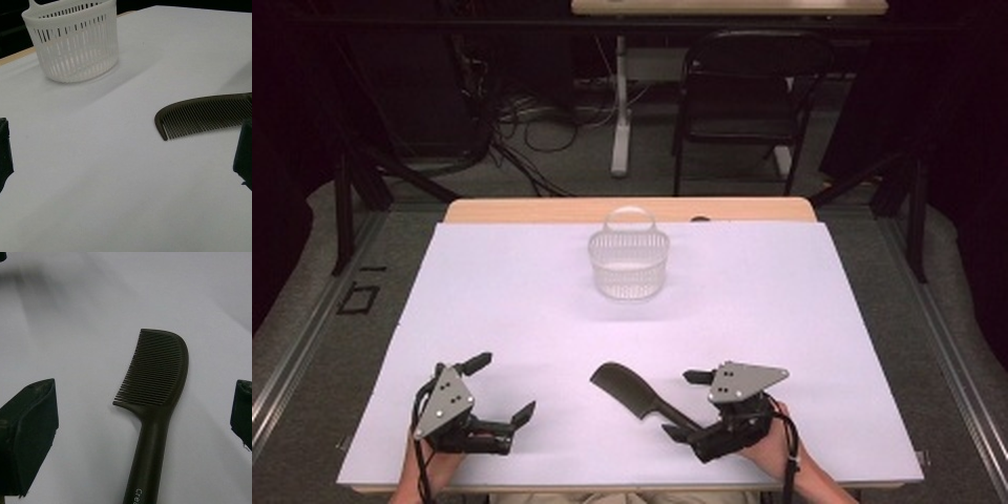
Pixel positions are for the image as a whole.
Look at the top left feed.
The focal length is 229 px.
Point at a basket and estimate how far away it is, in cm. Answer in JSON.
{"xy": [73, 40], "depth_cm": 30.0}
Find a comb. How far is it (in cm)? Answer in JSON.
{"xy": [209, 112], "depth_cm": 24.2}
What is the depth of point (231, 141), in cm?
21.6
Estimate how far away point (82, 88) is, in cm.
32.2
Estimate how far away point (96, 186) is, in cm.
19.0
